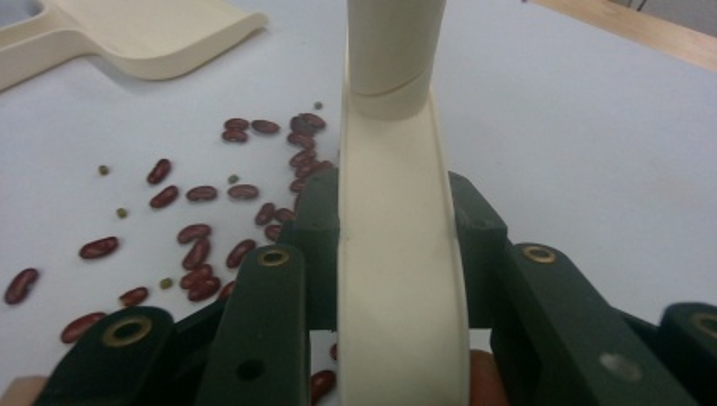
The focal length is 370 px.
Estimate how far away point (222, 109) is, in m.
0.225
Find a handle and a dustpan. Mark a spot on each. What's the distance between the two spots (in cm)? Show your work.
Handle: pixel (43, 41), depth ≈ 22.9 cm
Dustpan: pixel (158, 38), depth ≈ 26.2 cm
Offset in the image plane ≈ 5.6 cm
Depth offset = 26.2 − 22.9 = 3.3 cm
Total distance = √(offset in the image plane² + depth offset²) = √(5.6² + 3.3²) = 6.5 cm
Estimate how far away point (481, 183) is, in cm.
19.8
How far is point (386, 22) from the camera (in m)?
0.082
